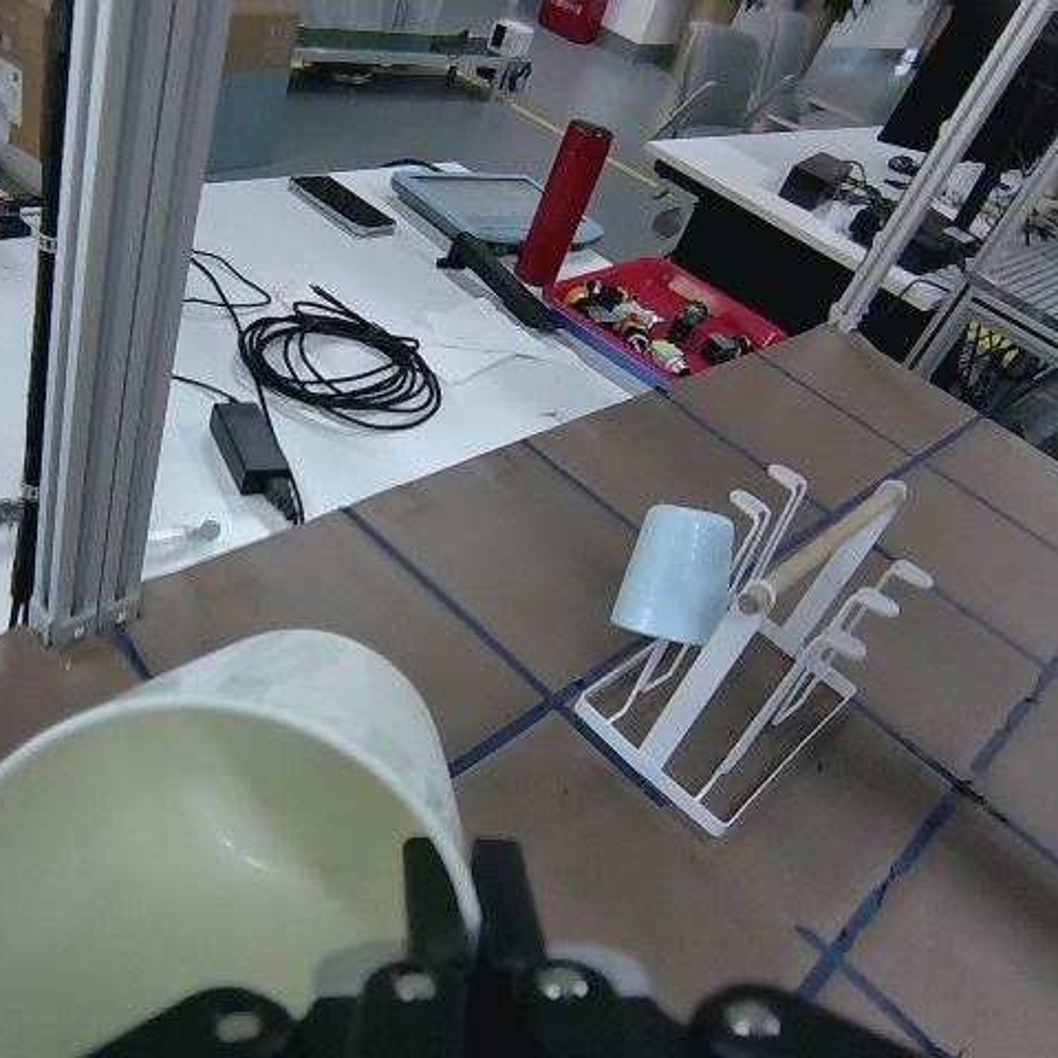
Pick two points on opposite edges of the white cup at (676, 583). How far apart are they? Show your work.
Actual span ~ 8.9 cm
Endpoints: (659, 637), (701, 512)
Apparent span = sqrt((701 - 659)**2 + (637 - 512)**2) = 132 px
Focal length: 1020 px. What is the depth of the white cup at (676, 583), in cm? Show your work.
Depth = focal length * actual span / apparent span = 1020 * 8.9 / 132 = 68.8 cm
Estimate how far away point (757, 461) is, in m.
1.102
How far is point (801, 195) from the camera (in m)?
2.077
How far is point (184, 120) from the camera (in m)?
0.473
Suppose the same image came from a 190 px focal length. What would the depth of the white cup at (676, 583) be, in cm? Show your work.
Depth = focal length * actual span / apparent span = 190 * 8.9 / 132 = 12.8 cm
